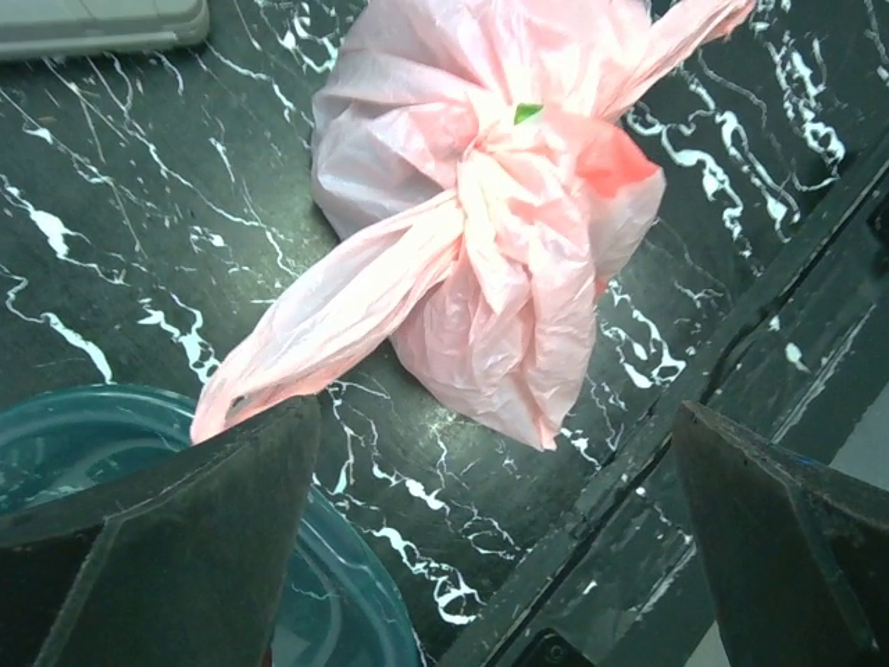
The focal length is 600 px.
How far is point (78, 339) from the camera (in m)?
0.333
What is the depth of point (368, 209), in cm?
29.9
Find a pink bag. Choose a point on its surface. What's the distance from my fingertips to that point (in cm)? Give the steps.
Where the fingertips would meet: at (492, 410), depth ~ 14.9 cm
Pink bag: at (489, 188), depth ~ 26.0 cm
Ahead = object depth - fingertip depth = 26.0 - 14.9 = 11.1 cm
Right of the fingertips ~ -0.3 cm
Down from the fingertips ~ -8.3 cm
Straight-line distance = sqrt(ahead**2 + right**2 + down**2) = sqrt(11.1**2 + (-0.3)**2 + (-8.3)**2) = 13.9 cm
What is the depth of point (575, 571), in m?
0.423
